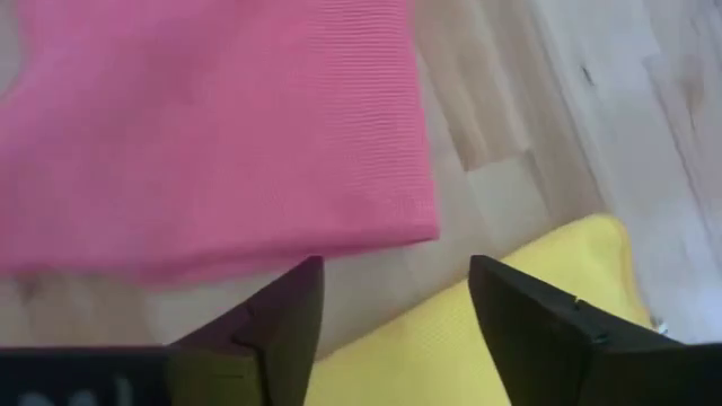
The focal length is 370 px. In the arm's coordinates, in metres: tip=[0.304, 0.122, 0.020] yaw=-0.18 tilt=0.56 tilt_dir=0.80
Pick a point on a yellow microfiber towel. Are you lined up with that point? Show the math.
Yellow microfiber towel: at (434, 350)
Going straight down, the gripper lands at: (356, 260)
Offset right in the image ≈ 0.026 m
Offset up in the image ≈ -0.033 m
Image right, in the arm's axes = (cos(yaw), sin(yaw)) = (cos(-0.18), sin(-0.18)) = (0.984, -0.179)
Image up, in the arm's axes = (-sin(yaw), cos(yaw)) = (0.179, 0.984)
Move = offset right × image right + offset up × image up = 0.026 × (0.984, -0.179) + (-0.033) × (0.179, 0.984) = (0.020, -0.037) m
Goal = tip + move = (0.304, 0.122) + (0.020, -0.037) = (0.324, 0.085) m
Distance to move = √(0.020² + (-0.037)²) = 0.042 m
Lined up (within 0.02 m)? 0.042 ≥ 0.02, so no
